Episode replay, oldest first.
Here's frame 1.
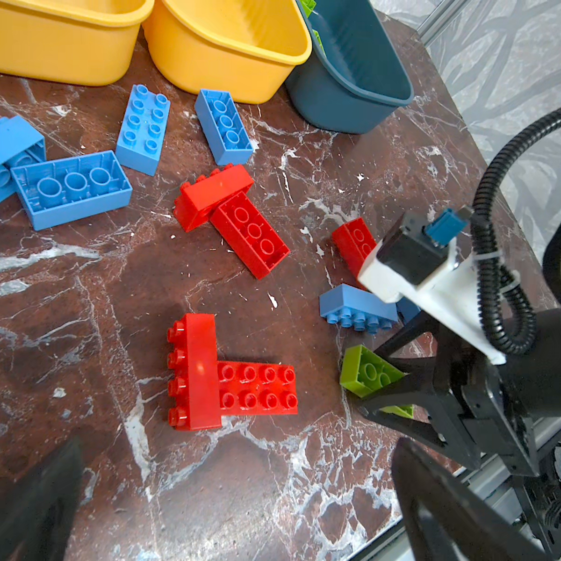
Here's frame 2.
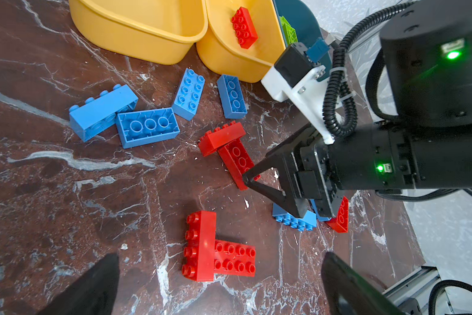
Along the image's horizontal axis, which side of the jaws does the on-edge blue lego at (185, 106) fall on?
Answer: left
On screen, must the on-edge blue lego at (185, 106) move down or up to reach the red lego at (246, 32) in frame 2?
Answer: up
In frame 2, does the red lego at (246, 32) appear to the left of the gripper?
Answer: no
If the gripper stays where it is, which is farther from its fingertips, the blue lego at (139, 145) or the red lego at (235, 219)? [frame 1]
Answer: the blue lego
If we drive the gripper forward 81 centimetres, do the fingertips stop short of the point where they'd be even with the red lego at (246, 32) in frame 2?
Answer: no
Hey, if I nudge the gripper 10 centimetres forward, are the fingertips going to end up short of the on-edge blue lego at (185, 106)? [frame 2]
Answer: yes
